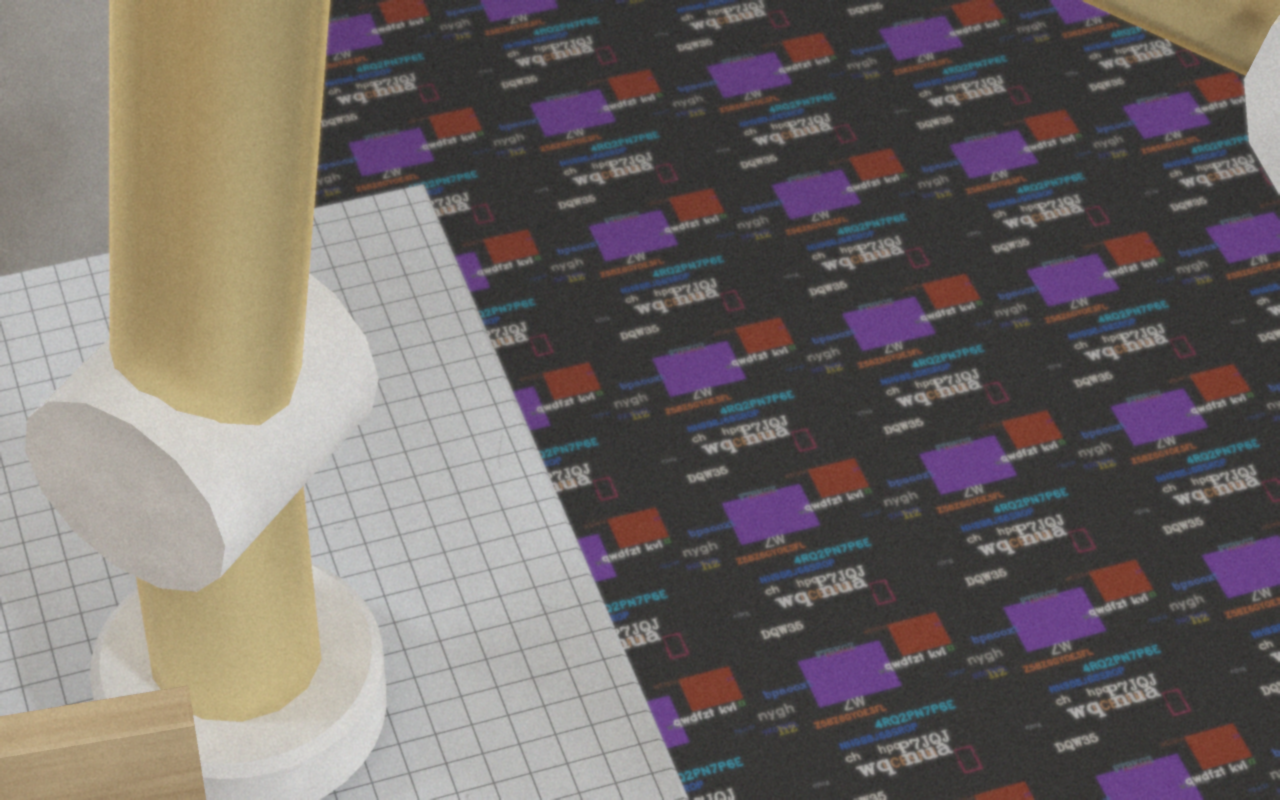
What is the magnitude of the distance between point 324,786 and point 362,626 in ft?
0.208

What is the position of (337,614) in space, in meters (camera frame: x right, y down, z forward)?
(-0.116, 0.082, 1.166)

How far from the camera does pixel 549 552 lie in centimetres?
123.5

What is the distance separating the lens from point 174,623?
109.5 cm

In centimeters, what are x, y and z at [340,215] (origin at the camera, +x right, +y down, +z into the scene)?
(-13.5, -8.3, 137.2)

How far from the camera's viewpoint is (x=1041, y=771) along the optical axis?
2.056 metres

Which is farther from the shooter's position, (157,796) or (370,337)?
(370,337)

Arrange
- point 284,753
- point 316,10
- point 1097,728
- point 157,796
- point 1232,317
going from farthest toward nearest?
point 1232,317, point 1097,728, point 284,753, point 316,10, point 157,796

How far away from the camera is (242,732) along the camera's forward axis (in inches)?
44.34

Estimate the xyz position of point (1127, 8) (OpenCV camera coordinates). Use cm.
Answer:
(12.0, -9.6, 74.9)

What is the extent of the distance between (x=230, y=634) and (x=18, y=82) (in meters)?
0.696

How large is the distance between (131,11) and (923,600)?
1.349 m

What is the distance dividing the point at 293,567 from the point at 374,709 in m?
0.086

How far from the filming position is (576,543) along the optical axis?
4.068ft

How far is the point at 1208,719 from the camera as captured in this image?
208.8cm

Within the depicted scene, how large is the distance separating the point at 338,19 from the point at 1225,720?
3.266 feet

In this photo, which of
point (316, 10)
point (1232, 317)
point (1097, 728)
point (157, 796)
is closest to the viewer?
point (157, 796)

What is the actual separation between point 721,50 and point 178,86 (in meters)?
1.709

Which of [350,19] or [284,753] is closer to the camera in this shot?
[284,753]

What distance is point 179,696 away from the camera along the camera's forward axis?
2.680 feet

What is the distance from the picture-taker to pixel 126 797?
2.713 ft

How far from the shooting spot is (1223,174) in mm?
2474

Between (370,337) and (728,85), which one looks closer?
(370,337)
